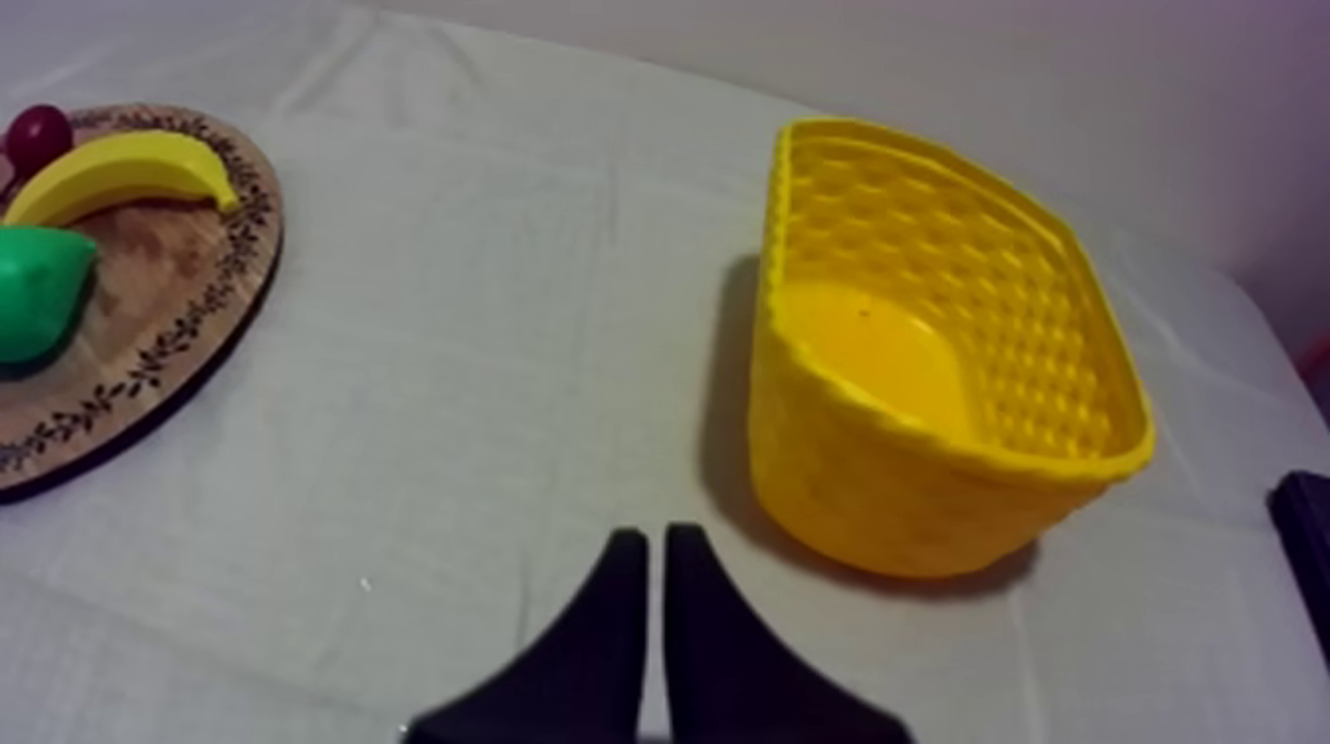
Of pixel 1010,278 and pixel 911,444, pixel 911,444 is higher.
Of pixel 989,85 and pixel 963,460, pixel 963,460 is higher.
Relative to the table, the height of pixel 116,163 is 1.2 inches.
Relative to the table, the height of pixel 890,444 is 3.5 inches.
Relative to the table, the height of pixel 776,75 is 0.7 inches.
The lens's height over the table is 10.3 inches.
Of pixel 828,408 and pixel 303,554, pixel 828,408 is higher.
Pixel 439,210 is 0.0 inches above the table.
